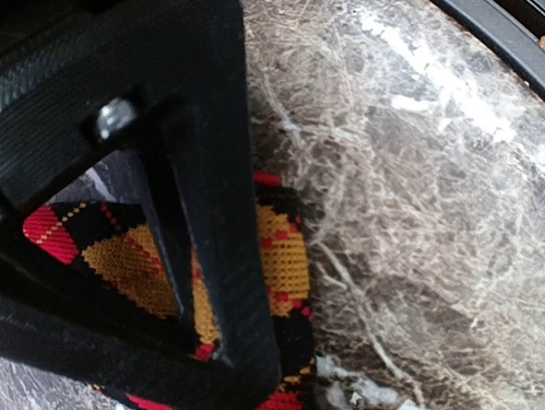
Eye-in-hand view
Prompt: Say the depth of the point at x=380, y=227. Roughly is fine.
Response: about 9 centimetres

Prompt: Distance between the point at x=470, y=241 and the point at x=295, y=248 please
Roughly is fine.
Response: about 4 centimetres

Prompt: Camera distance of the point at x=470, y=241? Roughly is fine.
Response: about 8 centimetres

